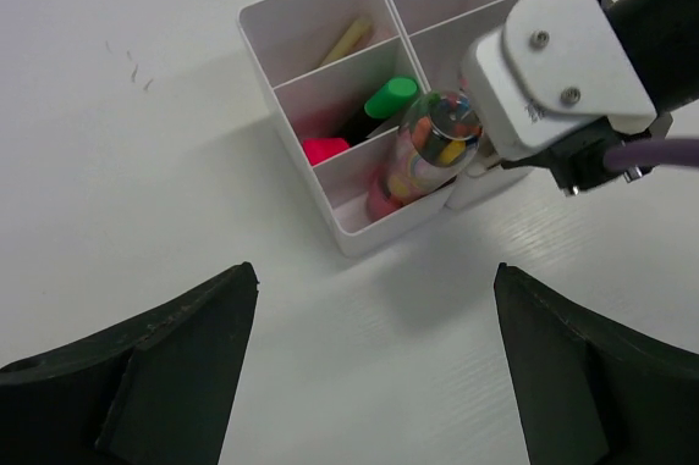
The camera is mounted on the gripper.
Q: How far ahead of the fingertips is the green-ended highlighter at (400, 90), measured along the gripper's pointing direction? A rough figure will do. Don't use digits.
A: eighteen centimetres
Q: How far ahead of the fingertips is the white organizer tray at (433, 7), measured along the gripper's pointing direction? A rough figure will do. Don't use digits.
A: twenty-nine centimetres
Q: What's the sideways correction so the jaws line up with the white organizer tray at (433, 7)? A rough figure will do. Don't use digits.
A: right four centimetres
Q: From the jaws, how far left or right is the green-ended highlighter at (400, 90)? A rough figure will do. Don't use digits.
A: right one centimetre
